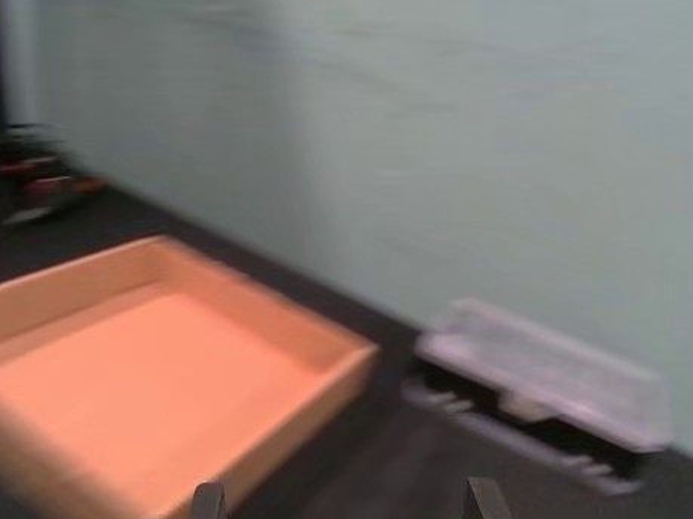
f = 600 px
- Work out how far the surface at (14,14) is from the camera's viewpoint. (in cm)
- 102.8 centimetres, roughly.
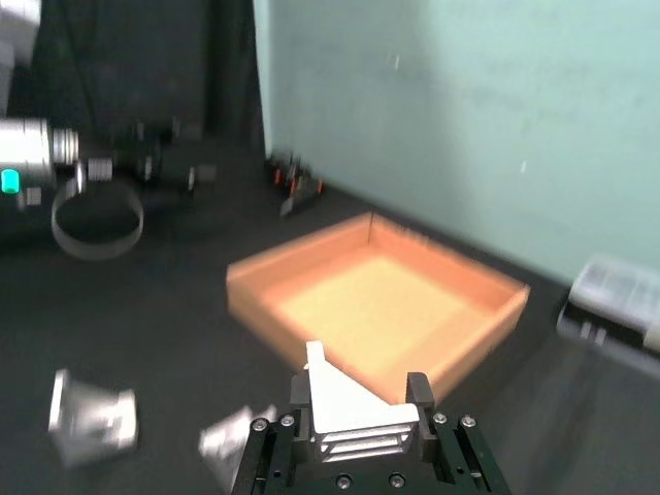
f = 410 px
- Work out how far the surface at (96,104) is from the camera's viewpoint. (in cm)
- 84.3 centimetres, roughly.
